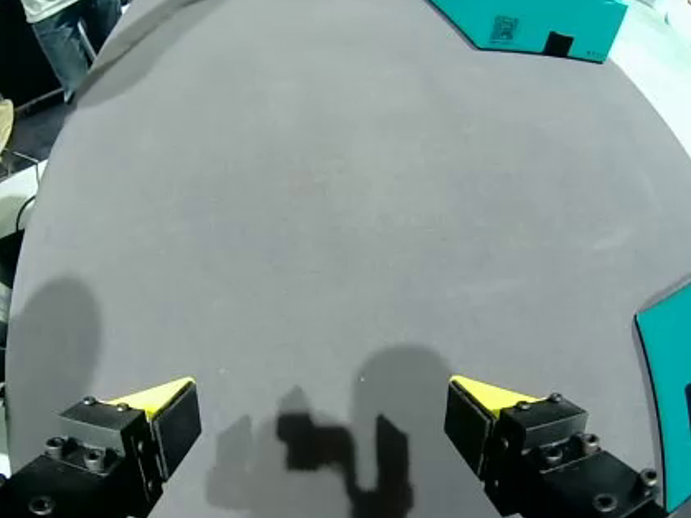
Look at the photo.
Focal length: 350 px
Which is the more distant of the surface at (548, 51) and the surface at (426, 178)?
I think the surface at (548, 51).

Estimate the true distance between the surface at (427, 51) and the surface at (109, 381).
It's about 51.6 cm.

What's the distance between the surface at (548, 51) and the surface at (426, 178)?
That's roughly 37.2 cm.

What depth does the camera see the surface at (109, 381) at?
Its depth is about 22.2 cm.

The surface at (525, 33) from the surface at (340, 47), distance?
Just about 27.6 cm.

